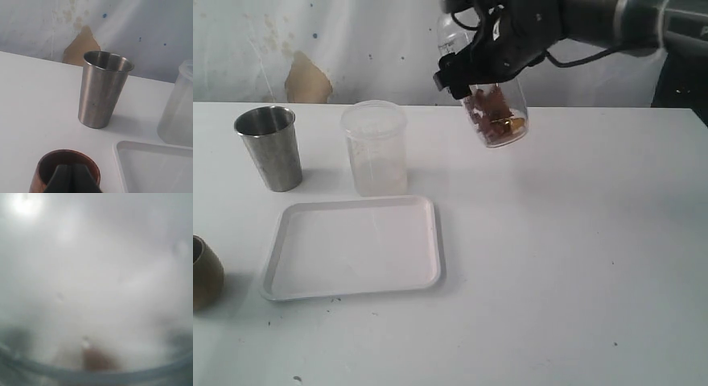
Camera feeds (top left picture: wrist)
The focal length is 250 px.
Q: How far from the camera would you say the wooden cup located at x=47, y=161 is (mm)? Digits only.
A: 280
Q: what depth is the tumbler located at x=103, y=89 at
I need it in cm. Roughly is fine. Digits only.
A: 42
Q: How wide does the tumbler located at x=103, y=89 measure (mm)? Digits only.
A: 70
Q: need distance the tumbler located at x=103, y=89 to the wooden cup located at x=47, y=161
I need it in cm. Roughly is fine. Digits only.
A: 19
